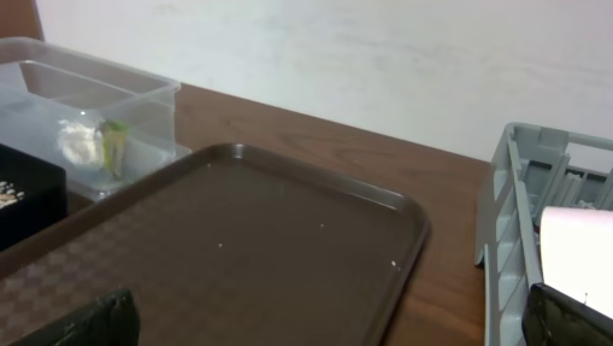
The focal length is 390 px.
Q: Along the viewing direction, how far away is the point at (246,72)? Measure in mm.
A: 708
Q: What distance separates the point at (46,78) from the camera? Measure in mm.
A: 592
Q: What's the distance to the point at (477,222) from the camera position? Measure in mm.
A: 434
